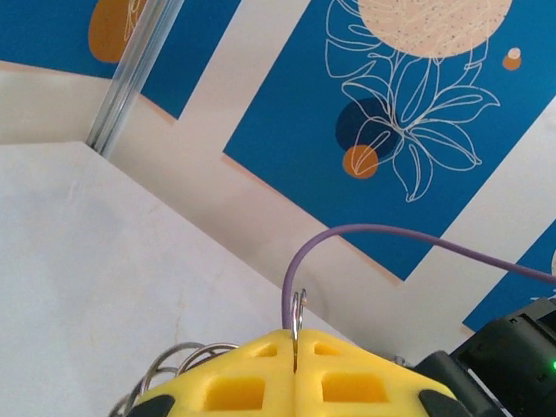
Is point [520, 253] set back farther from the camera than point [141, 98]?
=> No.
depth from camera for point [379, 331]
(in inches) Use a full sentence.
=> As far as I can tell, point [379, 331] is 29.1 inches from the camera.
Measure the straight-line distance from point [551, 112] to point [379, 331]. (in inches) Tell me briefly.
=> As the crow flies, point [551, 112] to point [379, 331] is 18.6 inches.
Tell me how far into the scene point [551, 112] sits, measured from the camera. (in inches) Tell me briefly.
=> Along the camera's viewing axis, point [551, 112] is 23.5 inches out.
Looking at this photo, what's the depth of point [210, 203]? (in inches) Tell me briefly.
=> The distance from the camera to point [210, 203] is 31.0 inches.
